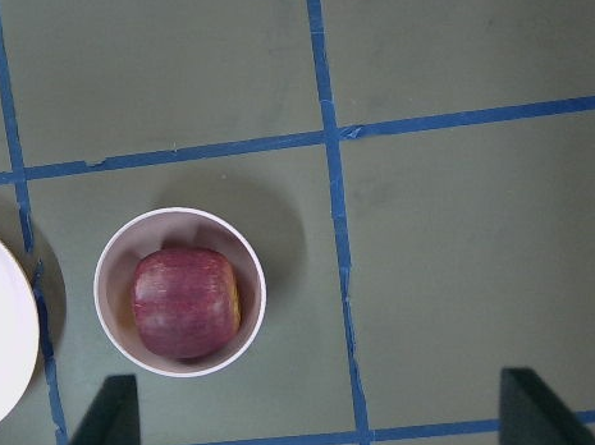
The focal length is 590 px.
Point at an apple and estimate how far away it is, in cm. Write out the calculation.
Pixel: (184, 288)
Endpoints: (186, 248), (186, 358)
Size in pixels = 358 - 248 = 110 px
True size ~ 7.7 cm
Distance from the camera = focal length * true size / size in pixels = 590 * 7.7 / 110 = 41.3 cm
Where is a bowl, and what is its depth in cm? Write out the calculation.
Pixel: (179, 226)
Endpoints: (95, 292), (265, 292)
Size in pixels = 265 - 95 = 170 px
True size ~ 12.0 cm
Distance from the camera = focal length * true size / size in pixels = 590 * 12.0 / 170 = 41.6 cm
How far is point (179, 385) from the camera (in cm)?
47.6
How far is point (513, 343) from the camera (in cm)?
45.1
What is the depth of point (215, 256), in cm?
42.3
